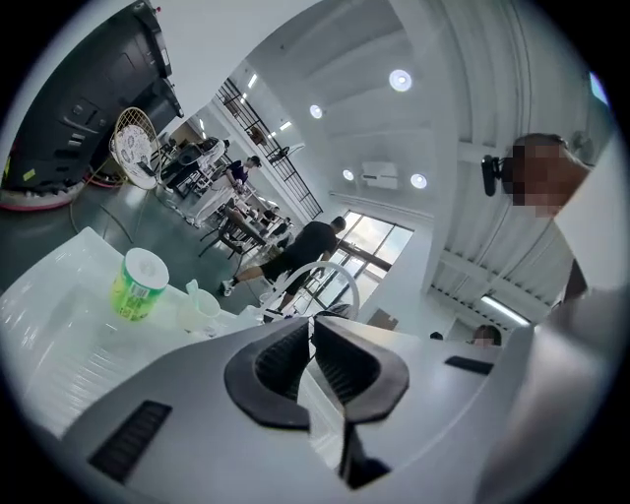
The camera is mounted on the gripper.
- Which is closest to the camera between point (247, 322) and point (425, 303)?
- Point (247, 322)
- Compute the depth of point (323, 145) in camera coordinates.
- 5.96 meters
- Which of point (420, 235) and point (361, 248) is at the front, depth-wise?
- Point (420, 235)
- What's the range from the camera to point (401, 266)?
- 4.27 meters
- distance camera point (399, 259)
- 4.42 meters
